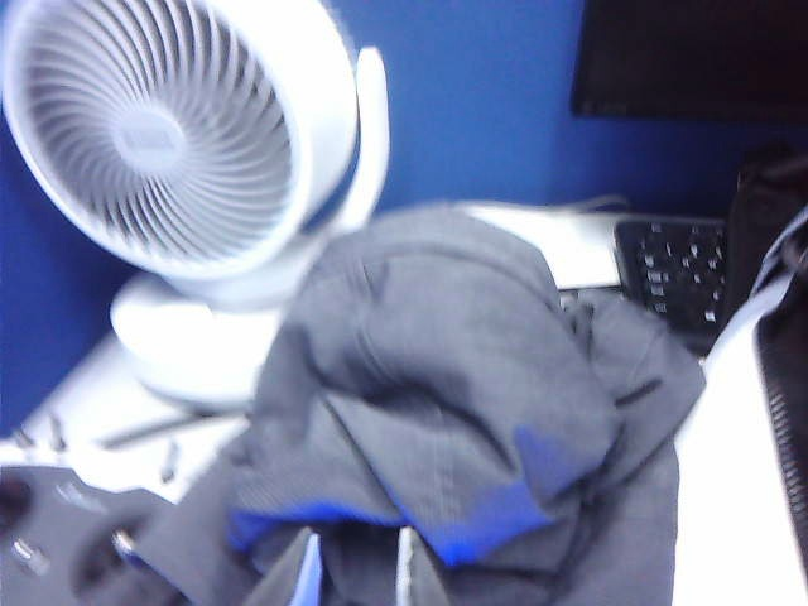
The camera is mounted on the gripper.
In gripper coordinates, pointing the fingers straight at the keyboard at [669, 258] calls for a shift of 8 in to the right and 4 in down.
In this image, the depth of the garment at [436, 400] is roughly 9 in.
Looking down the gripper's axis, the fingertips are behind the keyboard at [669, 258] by 14 in.
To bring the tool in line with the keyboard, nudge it right.
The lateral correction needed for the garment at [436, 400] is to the right.
